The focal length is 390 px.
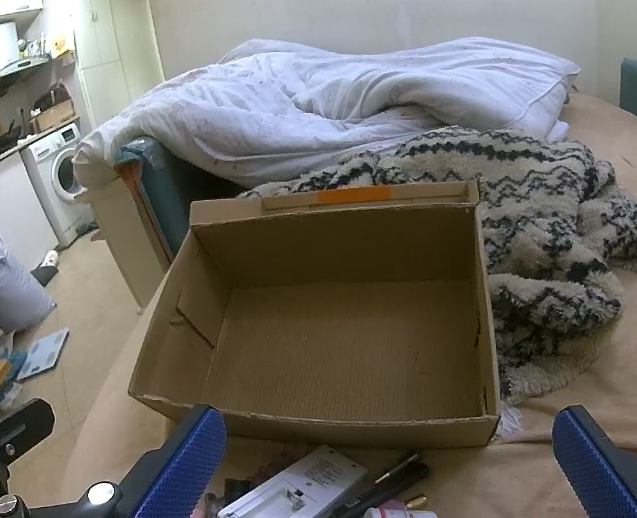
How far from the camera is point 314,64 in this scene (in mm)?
1288

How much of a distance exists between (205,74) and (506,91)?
777 millimetres

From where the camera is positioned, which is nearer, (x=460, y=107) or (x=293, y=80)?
(x=460, y=107)

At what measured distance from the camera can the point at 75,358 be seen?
1316 millimetres

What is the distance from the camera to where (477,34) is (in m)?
1.479

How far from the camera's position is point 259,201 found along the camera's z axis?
557mm

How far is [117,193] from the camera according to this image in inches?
36.11

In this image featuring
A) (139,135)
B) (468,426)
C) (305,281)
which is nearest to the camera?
(468,426)

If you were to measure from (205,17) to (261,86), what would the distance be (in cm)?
105.1

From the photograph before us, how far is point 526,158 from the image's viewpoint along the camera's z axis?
1.626ft

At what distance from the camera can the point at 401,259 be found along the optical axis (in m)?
0.377

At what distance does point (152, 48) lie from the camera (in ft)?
11.040

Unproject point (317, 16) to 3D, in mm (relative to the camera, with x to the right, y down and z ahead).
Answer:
(-53, -1101, 1552)

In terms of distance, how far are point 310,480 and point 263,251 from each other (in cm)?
22.8

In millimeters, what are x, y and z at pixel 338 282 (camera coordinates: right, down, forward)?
(22, 26, 423)

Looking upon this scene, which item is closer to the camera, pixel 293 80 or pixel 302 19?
pixel 293 80

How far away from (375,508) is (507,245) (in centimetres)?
28.2

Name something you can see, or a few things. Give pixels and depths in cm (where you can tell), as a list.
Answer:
- grey battery case (293, 506): 22.8 cm
- white duvet (331, 110)
- open cardboard box (331, 314): 40.0 cm
- patterned knit blanket (549, 238): 34.5 cm
